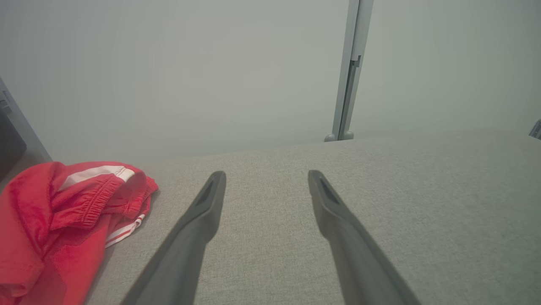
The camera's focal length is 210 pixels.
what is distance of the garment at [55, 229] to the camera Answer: 214mm
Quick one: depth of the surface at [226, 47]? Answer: 570mm
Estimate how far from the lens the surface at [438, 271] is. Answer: 212mm
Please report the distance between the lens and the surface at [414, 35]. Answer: 627mm
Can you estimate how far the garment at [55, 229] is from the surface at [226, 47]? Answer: 537mm
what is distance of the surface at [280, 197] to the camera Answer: 312mm
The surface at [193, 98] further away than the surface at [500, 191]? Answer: yes
